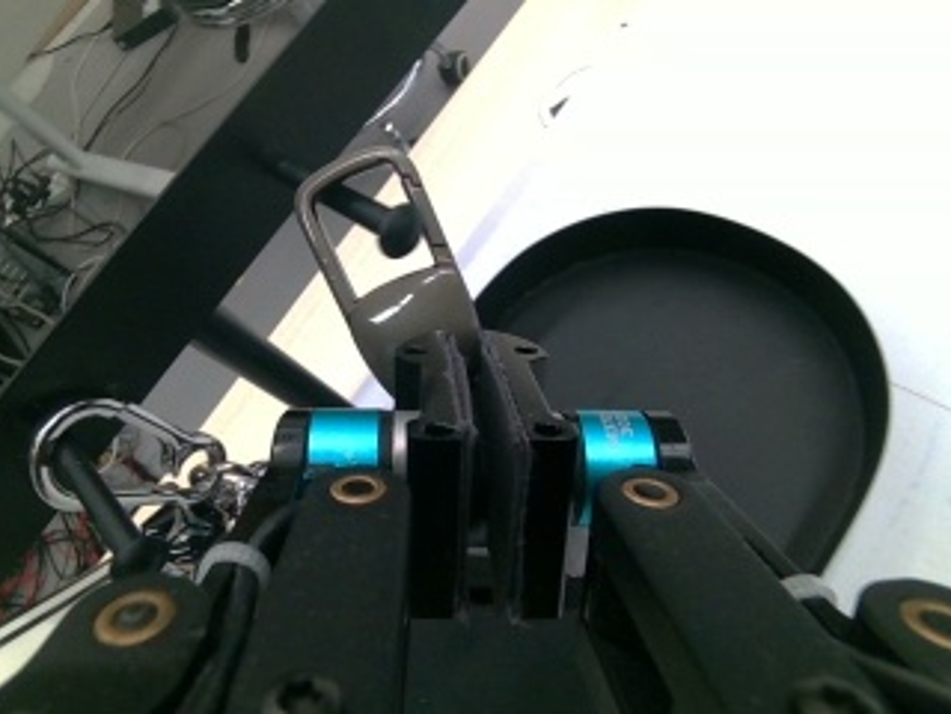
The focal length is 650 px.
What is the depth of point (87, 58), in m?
1.882
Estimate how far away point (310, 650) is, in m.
0.051
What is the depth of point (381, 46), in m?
0.130
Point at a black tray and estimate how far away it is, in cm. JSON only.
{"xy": [687, 319], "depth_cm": 26.4}
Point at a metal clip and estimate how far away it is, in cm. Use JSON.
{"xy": [126, 415], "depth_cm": 12.3}
